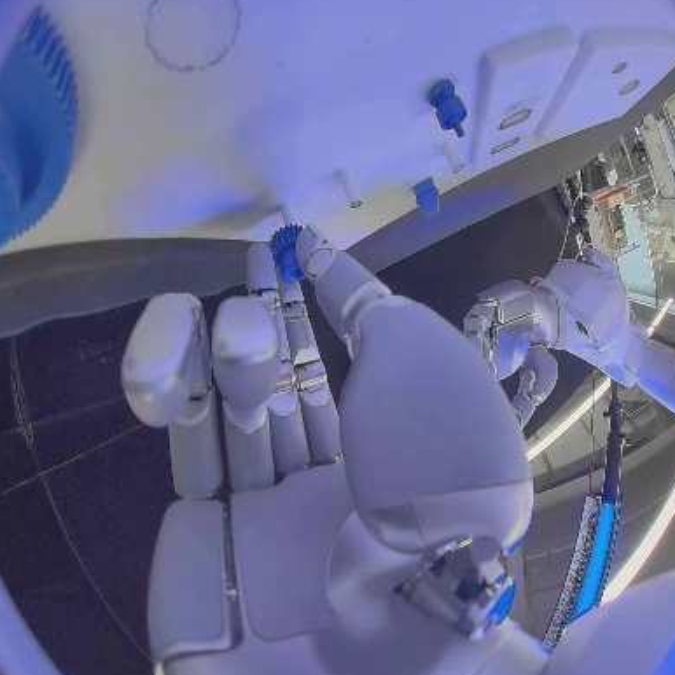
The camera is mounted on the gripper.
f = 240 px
Prompt: What's the as-the-crow-flies distance from point (382,90) to point (287,154) in centimeters?
Response: 5.0 centimeters

Prompt: How far is point (382,90) beyond point (235,74) as seen from the camera in centimeters?
Response: 2.7 centimeters

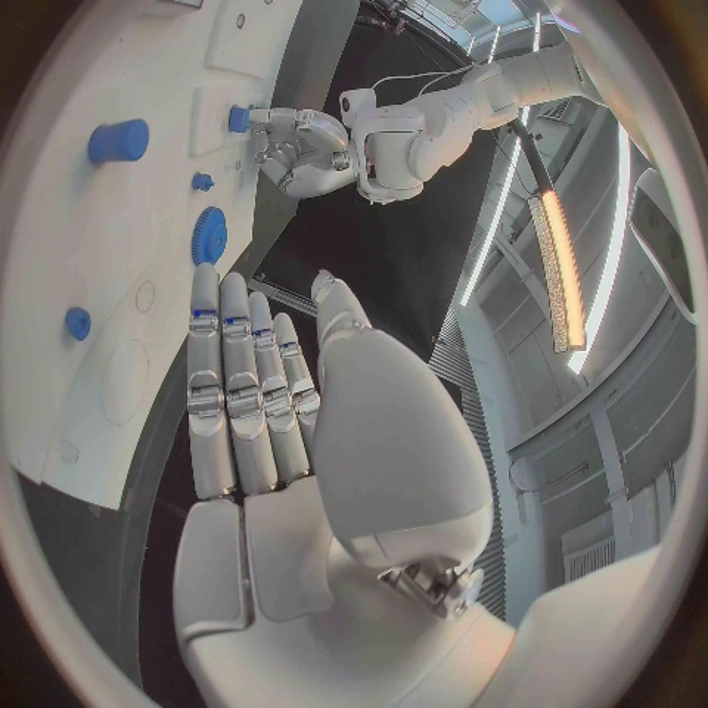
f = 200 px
Prompt: What's the as-the-crow-flies distance from point (440,198) to point (469,404) in centimeters?
Response: 122.6 centimeters

Prompt: How far is point (446,286) beyond point (440,198) as seen from the camera in centimeters?
Response: 21.8 centimeters

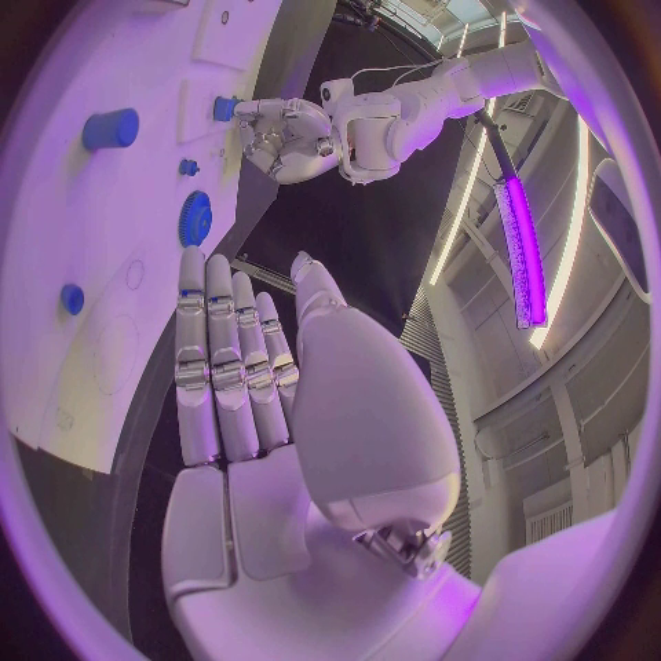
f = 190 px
Prompt: What's the as-the-crow-flies distance from point (411,281) to point (343,204) in centimeters?
Response: 65.7 centimeters

Prompt: How far is point (411,281) beyond point (413,210) as seen from the camera in centimeters?
Response: 19.1 centimeters

